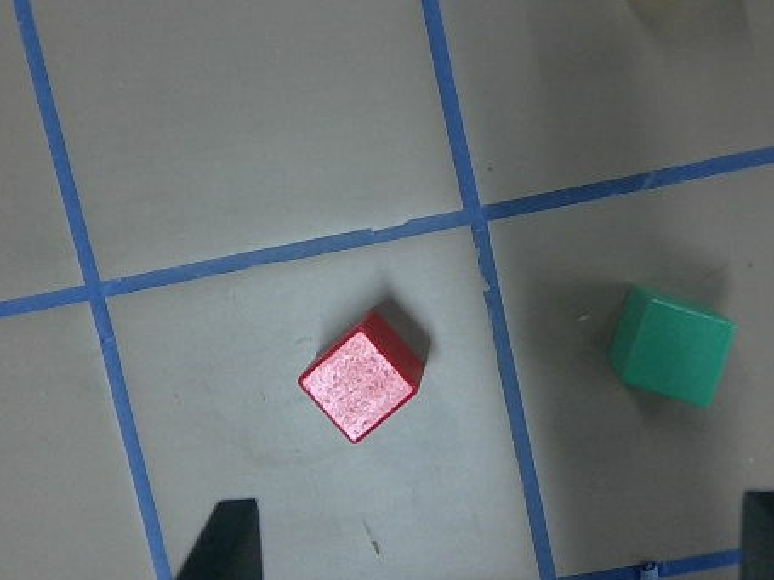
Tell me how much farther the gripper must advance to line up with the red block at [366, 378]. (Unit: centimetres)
26.1 cm
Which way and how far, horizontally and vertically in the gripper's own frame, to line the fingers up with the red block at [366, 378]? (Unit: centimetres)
Left: 5.0 cm, down: 5.3 cm
